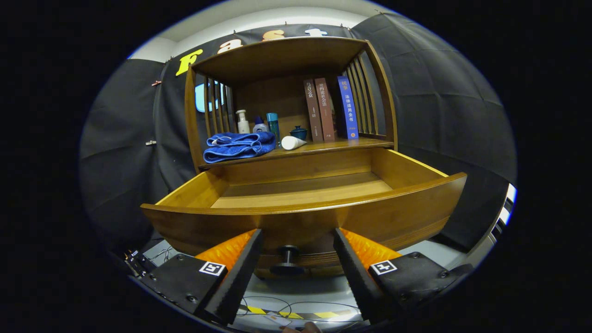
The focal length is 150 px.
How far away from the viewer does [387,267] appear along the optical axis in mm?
58

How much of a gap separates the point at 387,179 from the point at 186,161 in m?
1.37

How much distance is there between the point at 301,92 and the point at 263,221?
0.66m

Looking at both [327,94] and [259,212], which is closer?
[259,212]

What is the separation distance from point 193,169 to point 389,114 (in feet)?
4.46

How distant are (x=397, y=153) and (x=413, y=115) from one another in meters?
0.64

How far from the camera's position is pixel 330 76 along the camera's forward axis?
0.56 m

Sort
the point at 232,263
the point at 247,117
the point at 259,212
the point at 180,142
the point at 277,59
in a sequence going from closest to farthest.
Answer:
1. the point at 232,263
2. the point at 259,212
3. the point at 277,59
4. the point at 247,117
5. the point at 180,142

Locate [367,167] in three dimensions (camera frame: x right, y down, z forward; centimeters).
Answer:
(21.3, -2.0, 44.3)

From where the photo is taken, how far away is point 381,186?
35.4 cm

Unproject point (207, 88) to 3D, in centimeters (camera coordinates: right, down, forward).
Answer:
(-32.2, -33.7, 37.5)

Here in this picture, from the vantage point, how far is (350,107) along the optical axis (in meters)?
0.45

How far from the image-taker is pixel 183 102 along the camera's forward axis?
33.58 inches

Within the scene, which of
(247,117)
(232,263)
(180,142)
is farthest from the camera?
(180,142)

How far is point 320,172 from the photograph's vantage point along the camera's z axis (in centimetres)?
45.7

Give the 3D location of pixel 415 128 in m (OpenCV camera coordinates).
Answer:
(0.671, -0.295, 0.653)

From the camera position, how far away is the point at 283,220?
130 mm

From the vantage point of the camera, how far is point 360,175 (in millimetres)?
436

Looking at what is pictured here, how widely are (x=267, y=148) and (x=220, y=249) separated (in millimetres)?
334

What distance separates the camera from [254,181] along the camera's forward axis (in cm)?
47.9

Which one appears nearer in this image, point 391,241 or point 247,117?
point 391,241

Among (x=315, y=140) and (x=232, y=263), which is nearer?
(x=232, y=263)

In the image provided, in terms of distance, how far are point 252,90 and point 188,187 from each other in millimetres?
576
